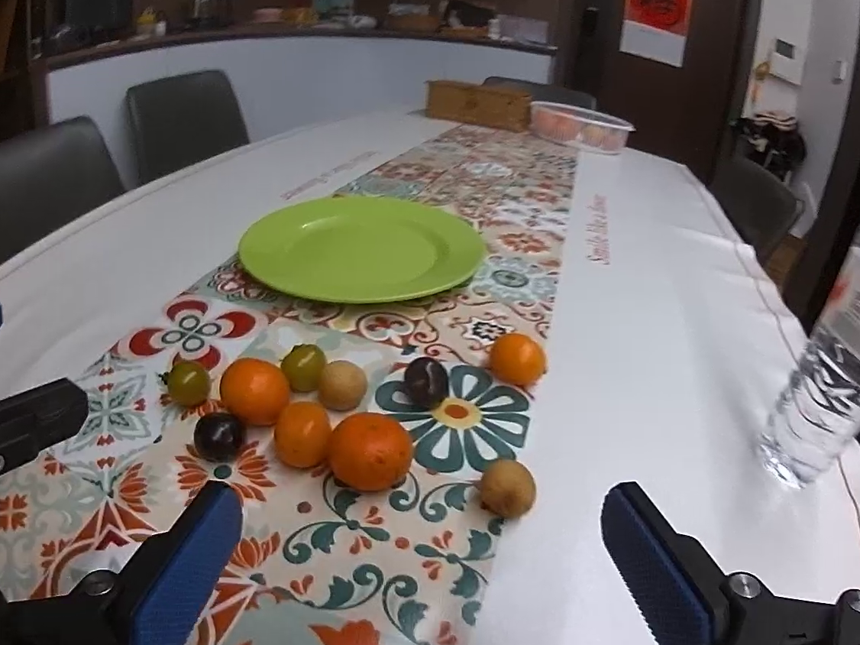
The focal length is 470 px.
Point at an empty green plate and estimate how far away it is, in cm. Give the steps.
Position in the image: (361, 247)
Endpoints: (237, 249), (486, 249)
Size in the image = 486 - 237 = 249 px
Real size ≈ 21.9 cm
Distance = focal length · real size / size in the image = 470 · 21.9 / 249 = 41.3 cm
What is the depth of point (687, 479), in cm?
24.0
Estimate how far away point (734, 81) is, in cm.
166.5
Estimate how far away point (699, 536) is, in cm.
20.8
